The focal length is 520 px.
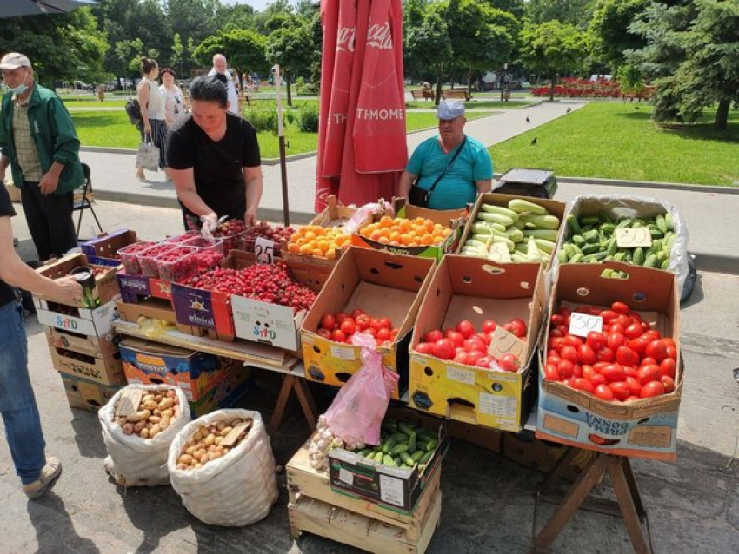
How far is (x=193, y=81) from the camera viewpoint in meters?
3.56

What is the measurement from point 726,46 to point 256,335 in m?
15.1

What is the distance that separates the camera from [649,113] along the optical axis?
22531mm

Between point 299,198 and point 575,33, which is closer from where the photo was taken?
point 299,198

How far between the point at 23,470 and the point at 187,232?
192cm

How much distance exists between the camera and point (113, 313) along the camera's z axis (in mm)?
3562

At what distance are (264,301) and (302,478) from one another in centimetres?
97

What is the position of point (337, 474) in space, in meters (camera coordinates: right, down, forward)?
(-0.15, 0.95, 2.51)

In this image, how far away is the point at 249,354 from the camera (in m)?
3.09

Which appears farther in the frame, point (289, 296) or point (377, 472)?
point (289, 296)

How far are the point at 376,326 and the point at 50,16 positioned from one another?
26843 millimetres

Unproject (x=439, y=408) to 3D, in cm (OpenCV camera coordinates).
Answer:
(34, 64, 253)

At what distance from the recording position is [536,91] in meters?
38.2

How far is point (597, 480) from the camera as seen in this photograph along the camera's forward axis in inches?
96.4

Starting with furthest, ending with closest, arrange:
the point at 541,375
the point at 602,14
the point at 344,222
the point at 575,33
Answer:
the point at 575,33 → the point at 602,14 → the point at 344,222 → the point at 541,375

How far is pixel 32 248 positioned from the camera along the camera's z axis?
23.7ft

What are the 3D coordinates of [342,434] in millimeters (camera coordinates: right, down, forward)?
(-138, 797, 2637)

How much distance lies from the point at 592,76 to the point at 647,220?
6451 cm

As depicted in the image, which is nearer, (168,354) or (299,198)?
(168,354)

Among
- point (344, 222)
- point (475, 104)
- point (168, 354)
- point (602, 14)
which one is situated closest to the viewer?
point (168, 354)

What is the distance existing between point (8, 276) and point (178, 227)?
5982mm

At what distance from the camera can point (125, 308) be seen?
3.47 m

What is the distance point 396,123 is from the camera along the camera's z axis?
4422 mm
